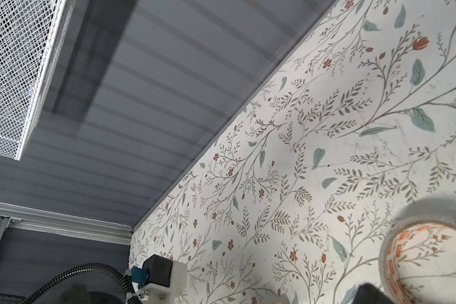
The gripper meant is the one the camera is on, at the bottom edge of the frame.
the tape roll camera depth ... 236 mm
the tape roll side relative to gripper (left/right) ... right
